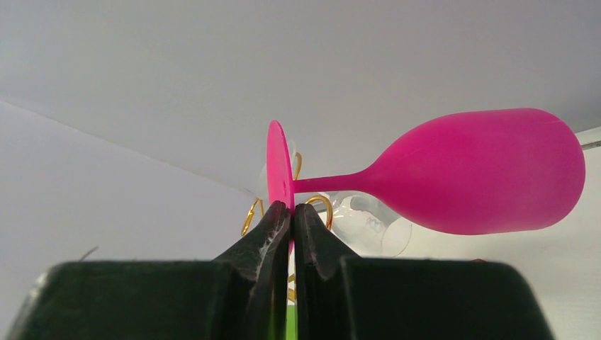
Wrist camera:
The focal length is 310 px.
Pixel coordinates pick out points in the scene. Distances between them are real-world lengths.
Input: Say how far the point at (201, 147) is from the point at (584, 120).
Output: roughly 73cm
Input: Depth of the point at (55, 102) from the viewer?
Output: Around 72cm.
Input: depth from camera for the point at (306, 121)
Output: 56cm.
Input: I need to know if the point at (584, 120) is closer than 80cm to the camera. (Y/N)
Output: Y
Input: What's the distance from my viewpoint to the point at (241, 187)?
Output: Somewhere near 101cm.
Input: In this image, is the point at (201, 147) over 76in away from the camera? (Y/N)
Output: N
